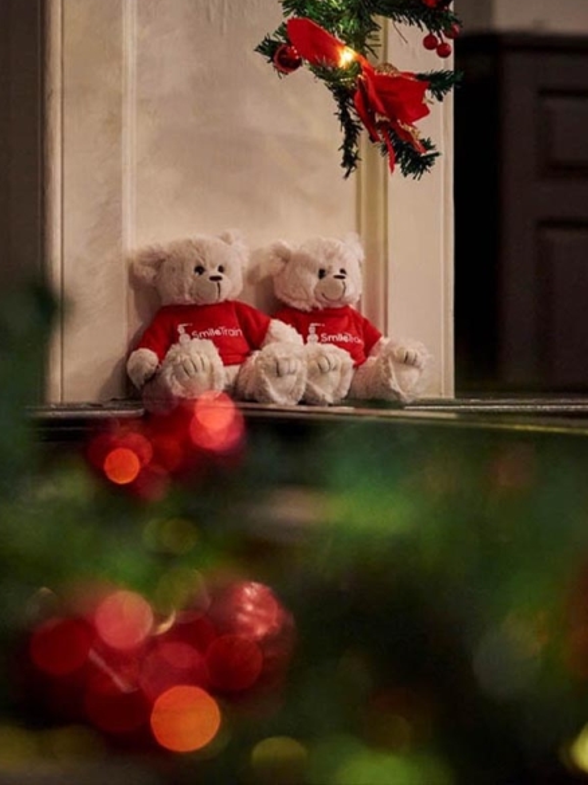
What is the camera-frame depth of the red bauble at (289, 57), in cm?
685.2
